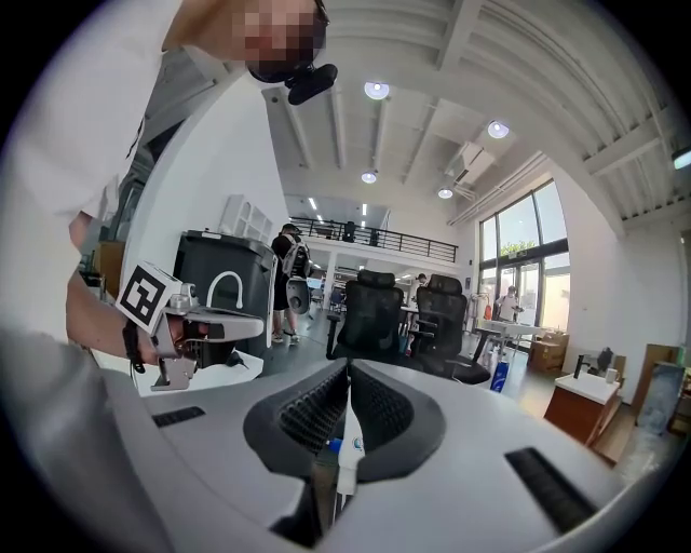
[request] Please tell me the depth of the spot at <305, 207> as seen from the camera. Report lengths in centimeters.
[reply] About 658 cm.
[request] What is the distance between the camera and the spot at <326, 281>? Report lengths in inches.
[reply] The depth is 229 in.
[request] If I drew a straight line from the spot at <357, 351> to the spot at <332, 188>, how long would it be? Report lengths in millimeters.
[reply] The distance is about 6252 mm.
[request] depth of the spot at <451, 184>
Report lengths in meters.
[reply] 4.61 m from the camera.
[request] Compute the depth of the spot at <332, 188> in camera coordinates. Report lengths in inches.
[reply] Approximately 228 in.
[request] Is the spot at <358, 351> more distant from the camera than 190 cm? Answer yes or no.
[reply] no
